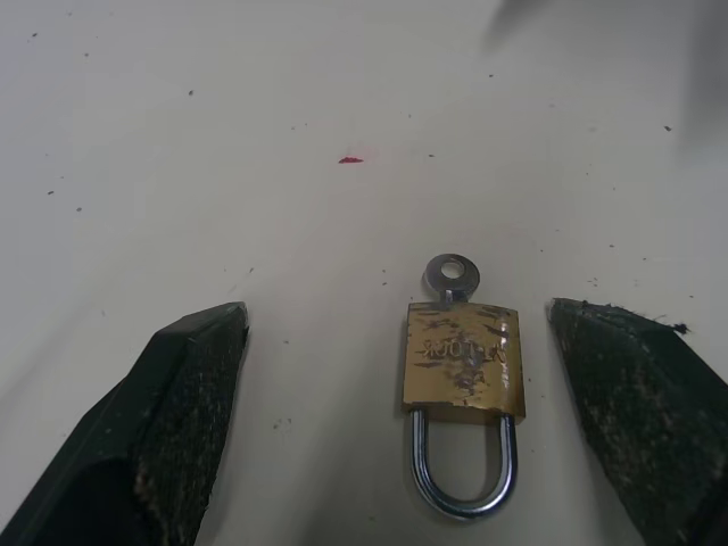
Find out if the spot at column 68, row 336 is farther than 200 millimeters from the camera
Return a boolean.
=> false
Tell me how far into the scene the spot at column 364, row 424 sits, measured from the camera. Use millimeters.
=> About 94 millimeters from the camera.
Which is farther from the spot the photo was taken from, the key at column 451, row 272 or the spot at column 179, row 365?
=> The key at column 451, row 272, it's more distant.
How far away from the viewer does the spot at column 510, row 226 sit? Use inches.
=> 4.6 inches from the camera.
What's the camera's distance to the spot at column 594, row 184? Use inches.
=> Approximately 4.9 inches.
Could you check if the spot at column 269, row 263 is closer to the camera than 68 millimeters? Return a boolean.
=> false
